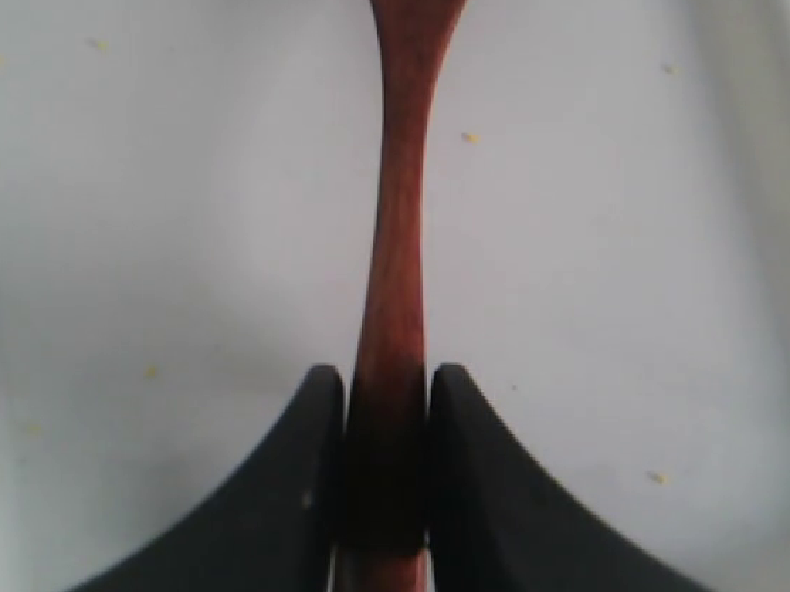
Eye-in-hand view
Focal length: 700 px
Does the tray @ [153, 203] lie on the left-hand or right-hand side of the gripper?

left

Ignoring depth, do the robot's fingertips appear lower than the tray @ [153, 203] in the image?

yes

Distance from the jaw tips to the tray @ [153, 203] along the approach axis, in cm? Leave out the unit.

3.9

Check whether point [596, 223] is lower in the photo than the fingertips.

no

